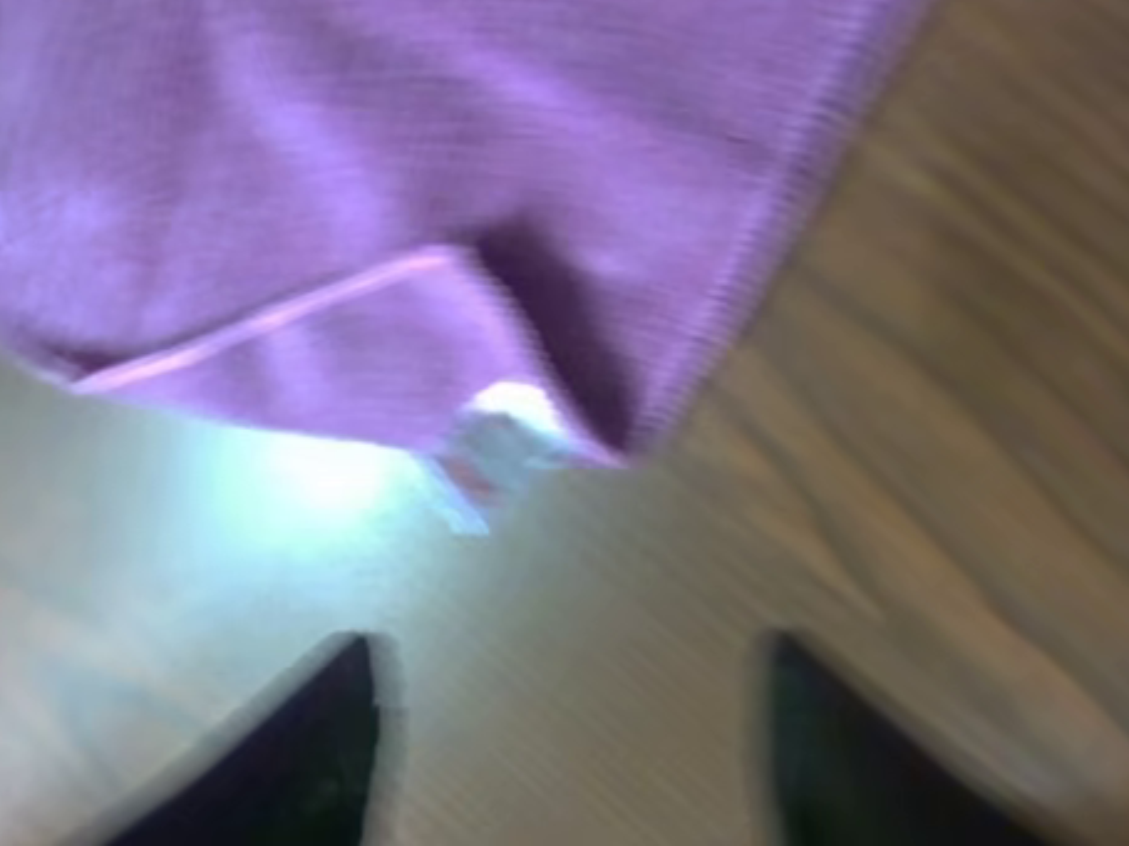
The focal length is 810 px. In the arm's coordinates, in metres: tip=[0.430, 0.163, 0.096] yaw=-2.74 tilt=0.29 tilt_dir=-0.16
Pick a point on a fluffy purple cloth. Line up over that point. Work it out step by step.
Fluffy purple cloth: at (311, 189)
Going straight down, the gripper lands at: (672, 424)
Gap right in the image ≈ -0.091 m
Gap up in the image ≈ 0.054 m
Image right, in the arm's axes = (cos(yaw), sin(yaw)) = (cos(-2.74), sin(-2.74)) = (-0.920, -0.391)
Image up, in the arm's axes = (-sin(yaw), cos(yaw)) = (0.391, -0.920)
Move = gap right × image right + gap up × image up = -0.091 × (-0.920, -0.391) + 0.054 × (0.391, -0.920) = (0.105, -0.014) m
New position = tip + move = (0.430, 0.163) + (0.105, -0.014) = (0.535, 0.149) m
Length of the move = √(0.105² + (-0.014)²) = 0.106 m
Lined up already (within 0.02 m)? 0.106 ≥ 0.02, so no
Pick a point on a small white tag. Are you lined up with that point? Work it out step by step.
Small white tag: at (504, 447)
Going straight down, the gripper lands at: (672, 424)
Gap right in the image ≈ -0.042 m
Gap up in the image ≈ -0.010 m
Image right, in the arm's axes = (cos(yaw), sin(yaw)) = (cos(-2.74), sin(-2.74)) = (-0.920, -0.391)
Image up, in the arm's axes = (-sin(yaw), cos(yaw)) = (0.391, -0.920)
Move = gap right × image right + gap up × image up = -0.042 × (-0.920, -0.391) + (-0.010) × (0.391, -0.920) = (0.035, 0.026) m
New position = tip + move = (0.430, 0.163) + (0.035, 0.026) = (0.465, 0.189) m
Length of the move = √(0.035² + 0.026²) = 0.044 m
Lined up (within 0.02 m)? 0.044 ≥ 0.02, so no
